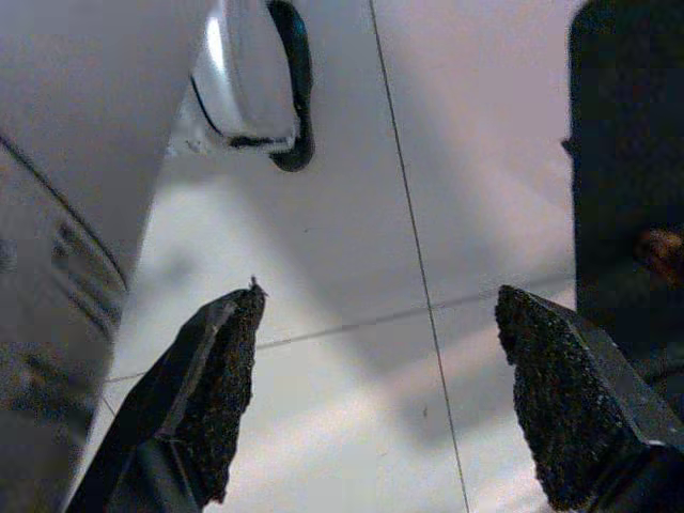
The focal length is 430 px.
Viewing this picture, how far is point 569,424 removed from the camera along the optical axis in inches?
3.16

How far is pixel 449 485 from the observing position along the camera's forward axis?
0.83 metres

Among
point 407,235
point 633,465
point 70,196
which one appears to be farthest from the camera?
point 407,235

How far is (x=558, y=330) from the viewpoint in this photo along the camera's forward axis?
0.09m

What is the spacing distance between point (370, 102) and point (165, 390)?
53.3 centimetres

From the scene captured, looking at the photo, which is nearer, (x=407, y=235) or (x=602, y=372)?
(x=602, y=372)

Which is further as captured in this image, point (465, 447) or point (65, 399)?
point (465, 447)

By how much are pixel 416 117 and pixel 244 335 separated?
0.52m

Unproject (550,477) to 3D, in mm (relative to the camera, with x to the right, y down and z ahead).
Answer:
(40, 44, 84)

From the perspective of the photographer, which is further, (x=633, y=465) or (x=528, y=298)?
(x=528, y=298)

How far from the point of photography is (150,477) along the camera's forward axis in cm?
6.7

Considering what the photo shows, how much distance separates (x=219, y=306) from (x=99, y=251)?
32mm

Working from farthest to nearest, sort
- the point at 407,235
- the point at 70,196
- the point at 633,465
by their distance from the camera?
the point at 407,235 → the point at 70,196 → the point at 633,465

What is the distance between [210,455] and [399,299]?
60.5 centimetres

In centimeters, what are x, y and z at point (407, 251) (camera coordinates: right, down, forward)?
(9.7, 0.0, 64.2)

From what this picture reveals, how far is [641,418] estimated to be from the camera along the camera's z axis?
6.8cm

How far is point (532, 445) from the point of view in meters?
0.09

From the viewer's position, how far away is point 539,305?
3.75 inches

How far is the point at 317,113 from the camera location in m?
0.56

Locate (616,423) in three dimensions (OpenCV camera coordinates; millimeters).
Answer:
(44, 28, 69)

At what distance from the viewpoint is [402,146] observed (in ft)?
1.90

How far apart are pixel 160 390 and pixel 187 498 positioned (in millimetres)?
19
